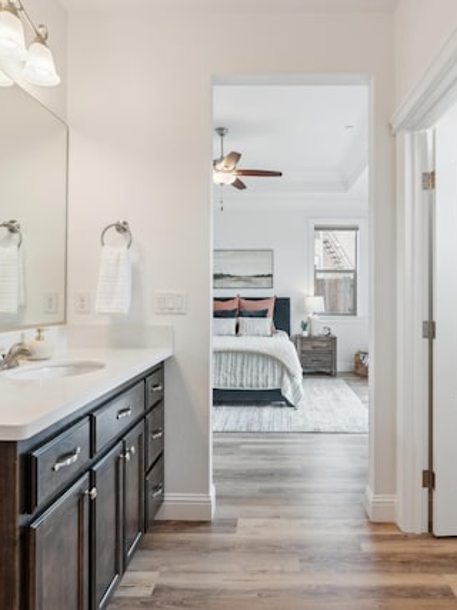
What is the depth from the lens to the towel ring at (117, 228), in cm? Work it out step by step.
Opposite edges: (100, 234), (131, 234)
Physical size across the view ≈ 17.4 cm
Apparent size = 131 − 100 = 31 px
Focal length ≈ 420 px
Distance from the camera = focal length × physical size / apparent size = 420 × 17.4 / 31 = 235.7 cm
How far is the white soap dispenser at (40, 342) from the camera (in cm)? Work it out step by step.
Opposite edges: (38, 327), (38, 360)
Physical size across the view ≈ 15.2 cm
Apparent size = 360 − 327 = 33 px
Distance from the camera = focal length × physical size / apparent size = 420 × 15.2 / 33 = 193.5 cm
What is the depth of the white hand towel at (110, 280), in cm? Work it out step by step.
Opposite edges: (114, 245), (112, 314)
Physical size across the view ≈ 35.8 cm
Apparent size = √((114 − 112)² + (314 − 245)²) = 69 px
Distance from the camera = focal length × physical size / apparent size = 420 × 35.8 / 69 = 217.9 cm
